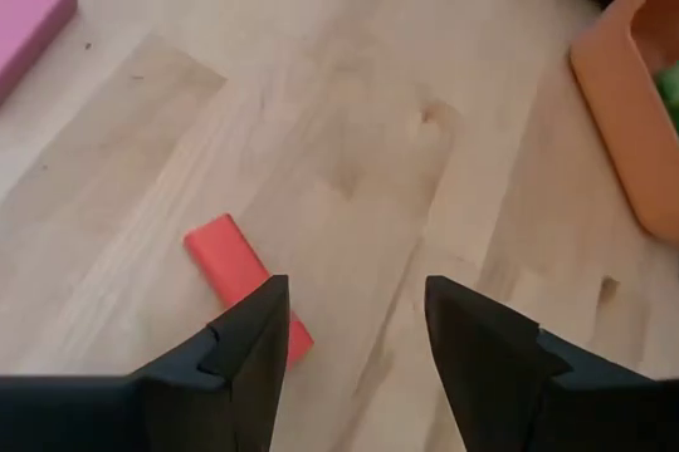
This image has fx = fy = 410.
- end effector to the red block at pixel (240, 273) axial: 7.7 centimetres.
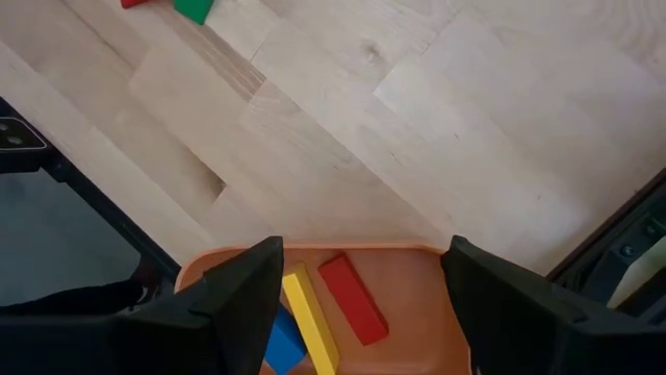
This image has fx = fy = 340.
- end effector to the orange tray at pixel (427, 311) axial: 13.4 centimetres.
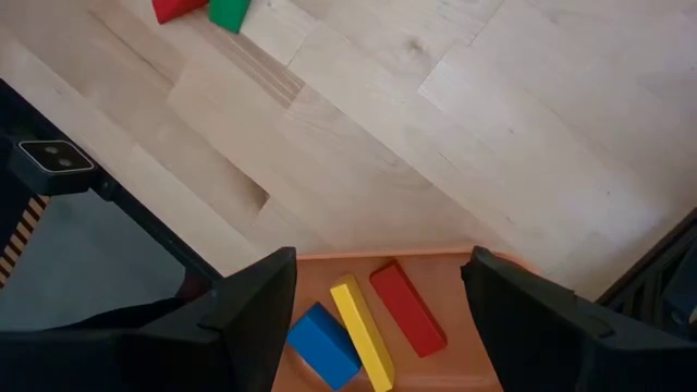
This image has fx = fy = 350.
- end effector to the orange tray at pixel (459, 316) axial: 13.6 centimetres.
